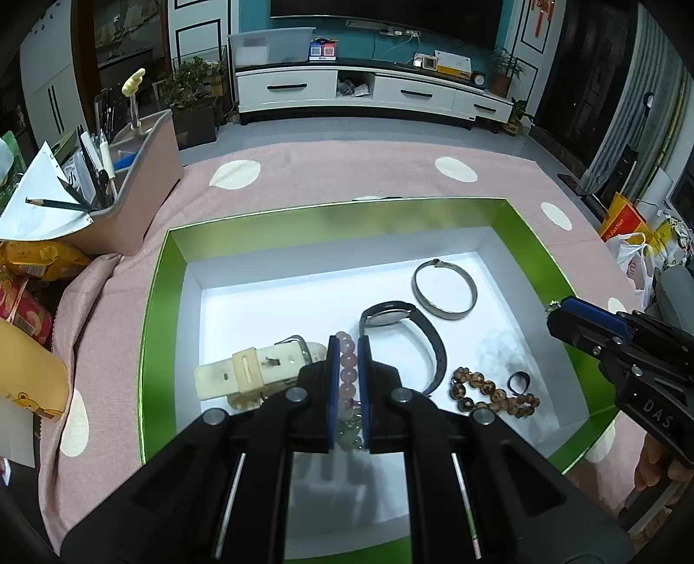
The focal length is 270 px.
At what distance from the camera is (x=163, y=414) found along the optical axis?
99 millimetres

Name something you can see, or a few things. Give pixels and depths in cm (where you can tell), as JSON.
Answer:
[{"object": "pink bead bracelet", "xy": [347, 369]}, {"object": "green box", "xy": [330, 226], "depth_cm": 18.5}]

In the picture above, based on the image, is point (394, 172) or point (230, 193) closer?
point (230, 193)

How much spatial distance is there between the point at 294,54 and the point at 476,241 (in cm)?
159.9

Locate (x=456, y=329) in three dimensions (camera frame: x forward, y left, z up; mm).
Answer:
(204, -91, -45)

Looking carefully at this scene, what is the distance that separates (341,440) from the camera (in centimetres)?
14.5

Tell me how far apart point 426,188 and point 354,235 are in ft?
0.592

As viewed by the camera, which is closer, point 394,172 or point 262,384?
point 262,384

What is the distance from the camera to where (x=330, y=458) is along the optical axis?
0.140 metres

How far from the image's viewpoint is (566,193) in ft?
4.461

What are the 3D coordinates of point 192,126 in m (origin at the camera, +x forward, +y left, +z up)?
(1.164, 0.881, 0.848)

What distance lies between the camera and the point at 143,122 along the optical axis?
228 millimetres

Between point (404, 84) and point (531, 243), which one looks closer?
point (531, 243)

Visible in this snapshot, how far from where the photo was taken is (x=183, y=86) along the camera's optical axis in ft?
3.618

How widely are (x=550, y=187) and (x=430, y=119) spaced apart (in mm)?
1561

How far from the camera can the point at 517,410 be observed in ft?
0.508

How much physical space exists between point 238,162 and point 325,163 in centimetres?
12.3

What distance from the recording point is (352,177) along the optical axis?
0.324 metres
